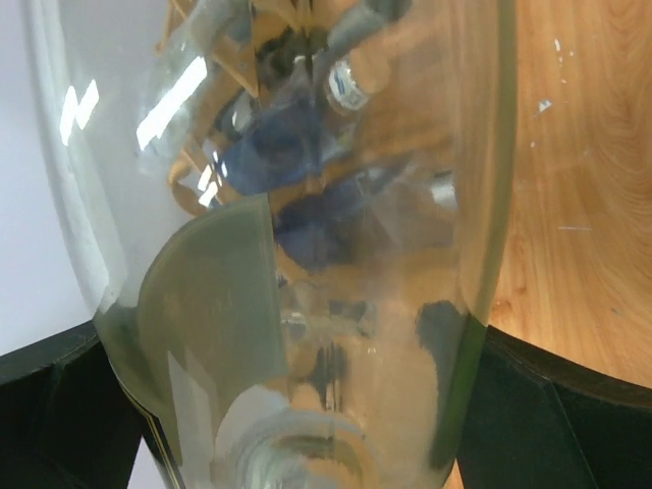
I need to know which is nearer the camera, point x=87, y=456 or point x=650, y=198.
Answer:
point x=87, y=456
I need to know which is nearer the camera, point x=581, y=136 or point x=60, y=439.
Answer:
point x=60, y=439
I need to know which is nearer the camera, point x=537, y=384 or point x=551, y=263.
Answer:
point x=537, y=384
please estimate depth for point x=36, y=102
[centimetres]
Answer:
57.2
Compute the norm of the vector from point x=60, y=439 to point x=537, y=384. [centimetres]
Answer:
8.9
